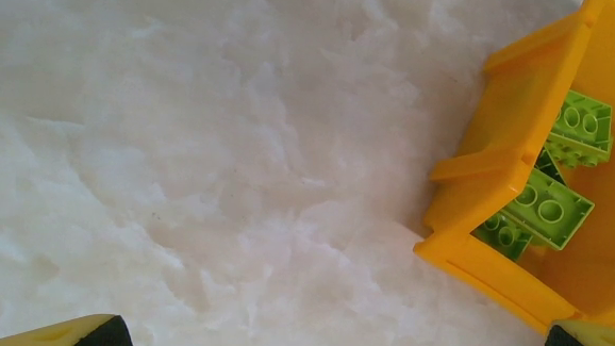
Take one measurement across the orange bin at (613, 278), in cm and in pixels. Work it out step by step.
Real span ≈ 17.9 cm
Edge pixels: (546, 27), (546, 328)
Span in the image = 328 - 27 = 301 px
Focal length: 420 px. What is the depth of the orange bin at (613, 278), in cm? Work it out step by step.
Distance = focal length · real span / span in the image = 420 · 17.9 / 301 = 25.0 cm
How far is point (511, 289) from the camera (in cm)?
23.9
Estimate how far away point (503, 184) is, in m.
0.197
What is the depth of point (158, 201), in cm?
20.9
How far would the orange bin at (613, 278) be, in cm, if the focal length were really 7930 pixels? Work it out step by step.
Distance = focal length · real span / span in the image = 7930 · 17.9 / 301 = 471.6 cm
